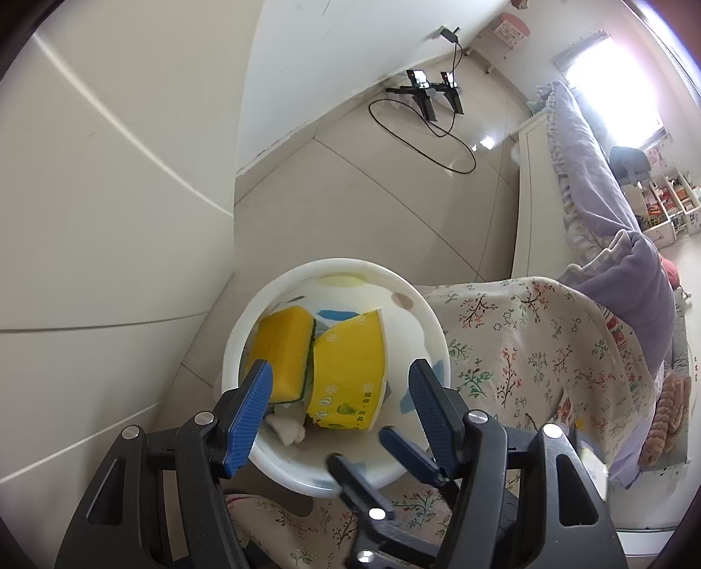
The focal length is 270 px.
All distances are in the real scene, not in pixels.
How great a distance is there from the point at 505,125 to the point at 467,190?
104.7 centimetres

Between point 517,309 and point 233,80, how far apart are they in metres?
0.342

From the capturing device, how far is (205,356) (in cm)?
41.7

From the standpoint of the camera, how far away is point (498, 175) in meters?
0.996

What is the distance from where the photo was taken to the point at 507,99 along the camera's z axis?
5.426ft

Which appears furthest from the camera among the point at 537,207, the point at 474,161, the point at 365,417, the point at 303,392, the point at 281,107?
the point at 474,161

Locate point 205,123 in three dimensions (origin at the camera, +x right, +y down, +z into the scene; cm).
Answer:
(-8.4, -9.6, 12.0)

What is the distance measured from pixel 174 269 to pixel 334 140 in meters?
0.617

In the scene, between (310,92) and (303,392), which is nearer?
(303,392)

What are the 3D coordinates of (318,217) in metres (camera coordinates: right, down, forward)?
(-0.071, -0.151, 0.586)

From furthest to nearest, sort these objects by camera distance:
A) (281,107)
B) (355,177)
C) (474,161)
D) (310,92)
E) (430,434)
(474,161)
(355,177)
(310,92)
(281,107)
(430,434)

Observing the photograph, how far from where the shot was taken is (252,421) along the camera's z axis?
0.081 meters

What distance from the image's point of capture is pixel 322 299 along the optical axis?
0.271m

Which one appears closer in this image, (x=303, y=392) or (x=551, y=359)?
(x=303, y=392)

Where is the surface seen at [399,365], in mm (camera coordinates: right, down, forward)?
(50, 83, 264)

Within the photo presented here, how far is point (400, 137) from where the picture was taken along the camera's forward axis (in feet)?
2.579

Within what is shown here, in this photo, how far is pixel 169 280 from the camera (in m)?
0.203

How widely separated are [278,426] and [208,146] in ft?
0.747

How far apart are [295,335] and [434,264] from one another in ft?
1.767

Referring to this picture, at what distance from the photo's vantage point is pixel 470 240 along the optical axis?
0.777m

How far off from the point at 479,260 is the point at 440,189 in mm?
256

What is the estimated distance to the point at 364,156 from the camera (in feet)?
2.273

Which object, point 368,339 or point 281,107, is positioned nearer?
point 368,339
